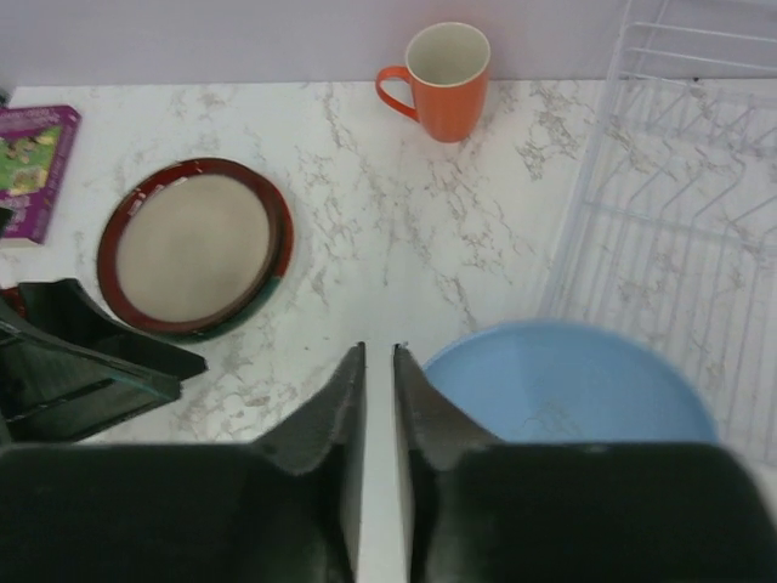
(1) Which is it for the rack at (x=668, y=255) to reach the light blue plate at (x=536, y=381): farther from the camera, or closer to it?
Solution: Closer
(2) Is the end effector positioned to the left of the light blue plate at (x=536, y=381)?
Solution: Yes
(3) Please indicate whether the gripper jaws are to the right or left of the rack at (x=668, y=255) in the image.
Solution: Left
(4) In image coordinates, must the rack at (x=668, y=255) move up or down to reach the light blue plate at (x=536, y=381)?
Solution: Down
